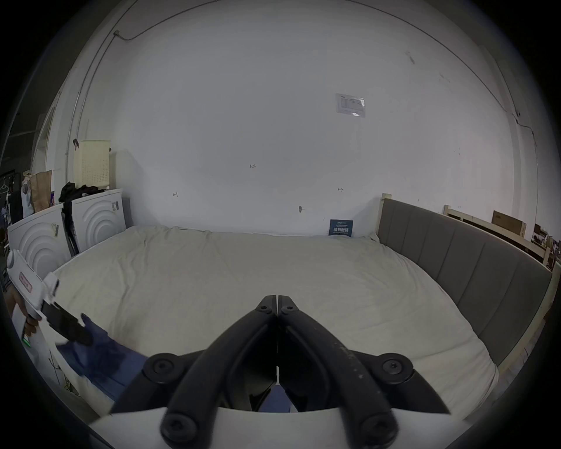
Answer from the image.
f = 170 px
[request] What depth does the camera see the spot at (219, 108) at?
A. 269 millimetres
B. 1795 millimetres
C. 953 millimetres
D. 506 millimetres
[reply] C.
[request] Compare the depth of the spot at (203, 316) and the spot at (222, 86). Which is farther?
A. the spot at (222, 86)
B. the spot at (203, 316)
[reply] A.
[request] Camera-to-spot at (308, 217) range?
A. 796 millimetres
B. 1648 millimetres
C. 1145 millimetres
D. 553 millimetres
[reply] C.
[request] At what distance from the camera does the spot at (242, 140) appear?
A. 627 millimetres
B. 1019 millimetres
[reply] B.
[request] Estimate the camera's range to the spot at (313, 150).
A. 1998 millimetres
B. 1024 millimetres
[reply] B.
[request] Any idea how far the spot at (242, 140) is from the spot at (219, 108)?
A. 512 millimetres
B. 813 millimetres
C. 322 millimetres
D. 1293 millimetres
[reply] C.
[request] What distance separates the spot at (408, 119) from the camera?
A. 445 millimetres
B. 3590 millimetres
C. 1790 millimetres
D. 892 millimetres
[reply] D.
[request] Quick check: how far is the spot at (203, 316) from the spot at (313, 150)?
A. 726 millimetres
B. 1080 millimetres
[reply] B.
